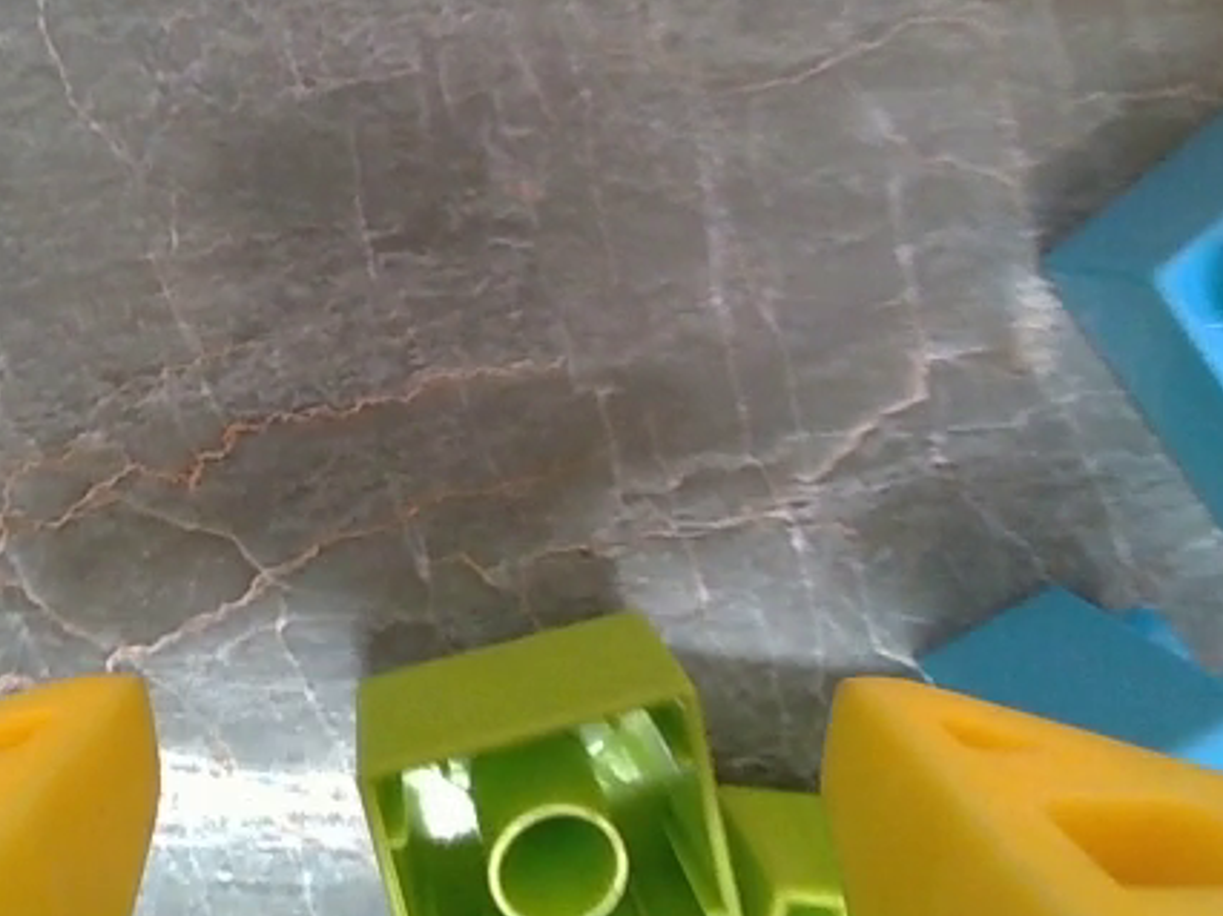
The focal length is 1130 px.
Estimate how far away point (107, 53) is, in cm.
11.3
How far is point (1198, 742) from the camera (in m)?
0.101
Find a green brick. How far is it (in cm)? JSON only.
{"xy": [535, 770], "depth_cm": 10.6}
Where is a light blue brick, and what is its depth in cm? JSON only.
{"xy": [1066, 661], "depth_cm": 11.9}
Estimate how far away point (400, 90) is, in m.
0.117
